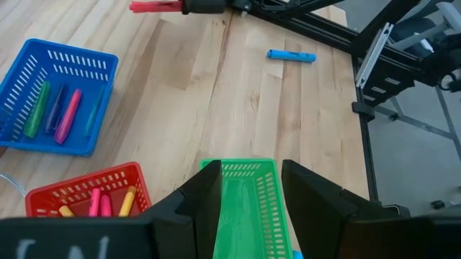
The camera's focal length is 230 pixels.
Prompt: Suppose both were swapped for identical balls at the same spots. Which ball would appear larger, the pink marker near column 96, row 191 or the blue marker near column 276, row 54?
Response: the pink marker

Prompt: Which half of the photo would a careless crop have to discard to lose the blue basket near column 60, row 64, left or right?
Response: left

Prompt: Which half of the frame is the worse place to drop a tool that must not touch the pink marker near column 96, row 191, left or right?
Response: left

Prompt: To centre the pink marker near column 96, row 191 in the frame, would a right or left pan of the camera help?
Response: left

